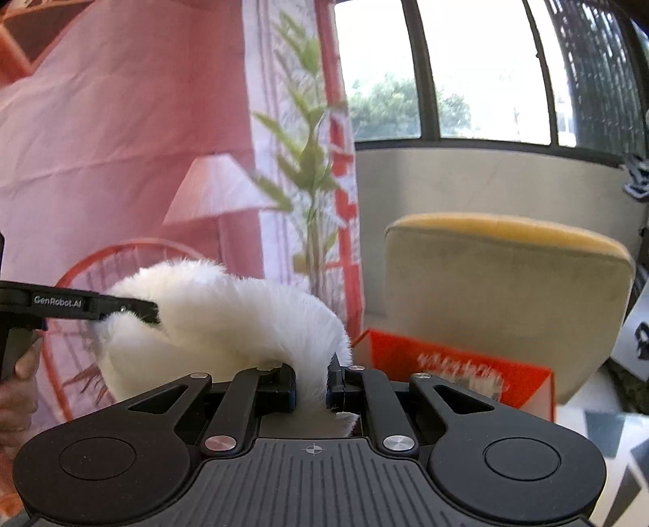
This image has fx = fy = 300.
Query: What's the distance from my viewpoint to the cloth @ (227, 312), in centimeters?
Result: 12.5cm
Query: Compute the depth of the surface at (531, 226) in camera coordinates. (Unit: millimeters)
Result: 292mm
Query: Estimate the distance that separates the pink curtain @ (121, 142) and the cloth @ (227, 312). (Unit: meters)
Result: 0.455m
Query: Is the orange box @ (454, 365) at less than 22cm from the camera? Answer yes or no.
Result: no
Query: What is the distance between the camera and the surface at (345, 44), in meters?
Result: 1.482m
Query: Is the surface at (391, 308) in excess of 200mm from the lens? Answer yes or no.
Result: yes
